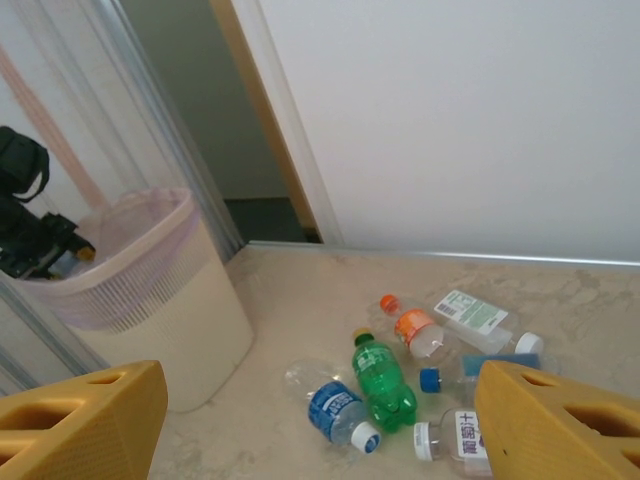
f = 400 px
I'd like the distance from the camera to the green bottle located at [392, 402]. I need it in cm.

47.9 centimeters

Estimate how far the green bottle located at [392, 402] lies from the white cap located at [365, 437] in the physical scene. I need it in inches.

2.0 inches

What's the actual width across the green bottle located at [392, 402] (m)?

0.058 meters

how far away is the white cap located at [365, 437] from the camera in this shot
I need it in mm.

461 millimeters

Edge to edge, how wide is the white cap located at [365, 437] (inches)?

1.3 inches

